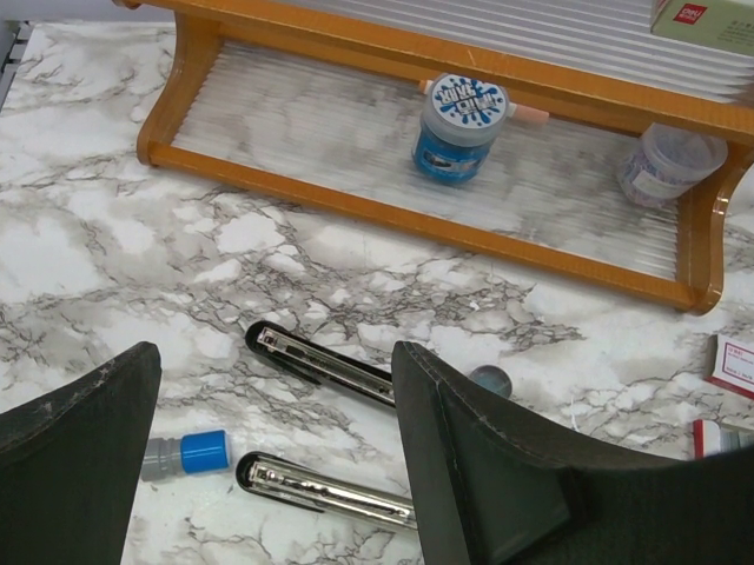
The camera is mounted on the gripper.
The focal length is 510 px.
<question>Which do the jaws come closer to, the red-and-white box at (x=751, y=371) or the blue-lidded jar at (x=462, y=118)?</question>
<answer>The blue-lidded jar.</answer>
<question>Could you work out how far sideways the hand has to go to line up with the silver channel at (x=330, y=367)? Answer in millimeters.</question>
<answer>29 millimetres to the right.</answer>
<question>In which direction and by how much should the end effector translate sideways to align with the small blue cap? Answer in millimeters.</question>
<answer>62 millimetres to the left.</answer>
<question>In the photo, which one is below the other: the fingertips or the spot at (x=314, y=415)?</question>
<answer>The spot at (x=314, y=415).</answer>
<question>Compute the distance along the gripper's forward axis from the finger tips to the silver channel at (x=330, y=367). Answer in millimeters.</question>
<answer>116 millimetres.</answer>
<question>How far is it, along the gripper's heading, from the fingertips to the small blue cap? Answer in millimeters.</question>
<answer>63 millimetres.</answer>
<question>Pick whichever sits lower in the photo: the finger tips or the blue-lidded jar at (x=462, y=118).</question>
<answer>The finger tips.</answer>
